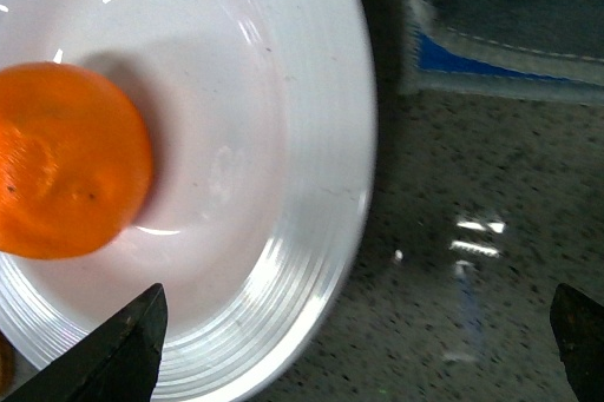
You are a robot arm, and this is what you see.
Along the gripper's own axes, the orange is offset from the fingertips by 3.7 inches left, 0.1 inches up and 2.4 inches forward.
